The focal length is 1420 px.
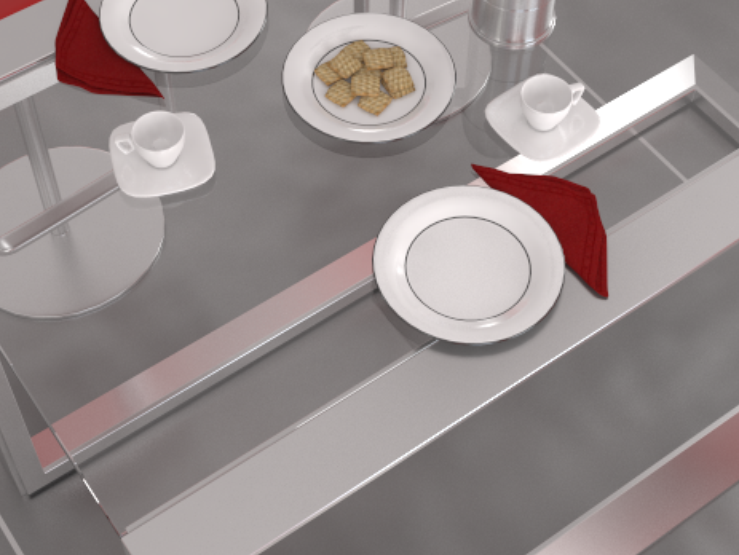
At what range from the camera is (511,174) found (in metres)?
1.67

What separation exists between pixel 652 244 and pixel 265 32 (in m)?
0.56

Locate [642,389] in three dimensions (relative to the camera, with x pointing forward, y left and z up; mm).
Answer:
(2661, -509, -209)

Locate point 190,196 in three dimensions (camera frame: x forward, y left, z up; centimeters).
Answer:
(165, 21, 9)

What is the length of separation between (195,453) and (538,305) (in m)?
0.40

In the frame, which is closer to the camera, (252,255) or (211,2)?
(252,255)

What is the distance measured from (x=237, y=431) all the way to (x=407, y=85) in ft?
1.66

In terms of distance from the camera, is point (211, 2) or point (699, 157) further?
point (211, 2)

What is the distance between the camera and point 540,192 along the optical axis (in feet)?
5.44

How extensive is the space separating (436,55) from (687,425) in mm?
1133

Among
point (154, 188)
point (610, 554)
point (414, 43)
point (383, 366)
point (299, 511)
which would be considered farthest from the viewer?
point (610, 554)

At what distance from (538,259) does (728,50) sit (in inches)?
16.6

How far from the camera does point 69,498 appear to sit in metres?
2.53

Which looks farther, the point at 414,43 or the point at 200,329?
the point at 414,43

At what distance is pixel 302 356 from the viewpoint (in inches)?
60.4

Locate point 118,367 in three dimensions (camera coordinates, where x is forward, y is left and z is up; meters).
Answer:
(1.53, 0.27, -0.10)

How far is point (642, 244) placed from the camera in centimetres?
162

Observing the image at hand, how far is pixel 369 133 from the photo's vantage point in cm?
169

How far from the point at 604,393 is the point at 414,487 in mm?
406

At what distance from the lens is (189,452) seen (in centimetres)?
147

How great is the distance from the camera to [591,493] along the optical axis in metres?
2.54

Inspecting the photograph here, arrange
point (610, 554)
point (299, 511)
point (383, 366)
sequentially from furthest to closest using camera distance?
point (610, 554) → point (383, 366) → point (299, 511)

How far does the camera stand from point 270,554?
247 cm
